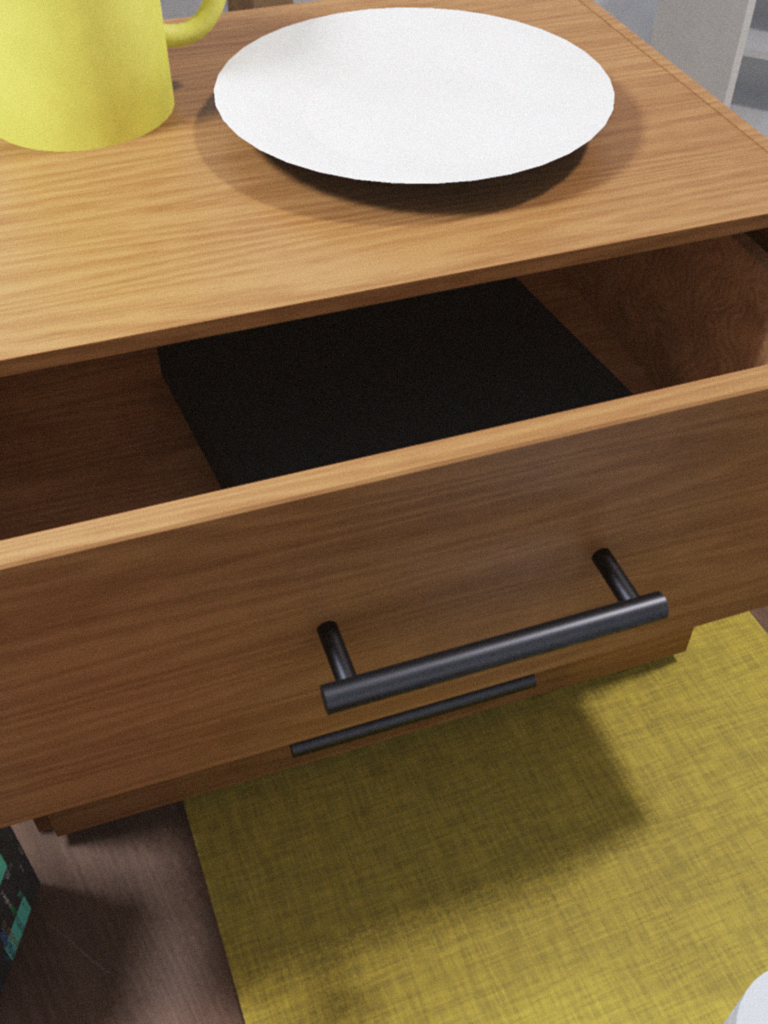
<question>Relative to the camera, is the surface at (41, 168) nearer than the surface at (436, 46)? Reply YES or NO.</question>
<answer>YES.</answer>
<question>Compare the surface at (371, 723) with the surface at (562, 277): which one is closer to the camera? Reply in plain English.</question>
<answer>Of the surface at (371, 723) and the surface at (562, 277), the lower depth value goes to the surface at (371, 723).</answer>
<question>Guess how far the plate seen at (414, 95) is from the lens. Report lengths in centimetres. Reply in plain English.</question>
<answer>The camera sees the plate seen at (414, 95) at a depth of 50.7 cm.</answer>
<question>how far is the plate seen at (414, 95) from the surface at (183, 50) in real life
Report lengths in centimetres. Reply in plain English.</question>
<answer>The distance separating the surface at (183, 50) and the plate seen at (414, 95) is roughly 13.5 cm.</answer>
<question>what is distance of the surface at (183, 50) to the camera
Report lengths in centimetres. Reply in plain English.</question>
<answer>In this image, the depth of the surface at (183, 50) is roughly 55.2 cm.</answer>
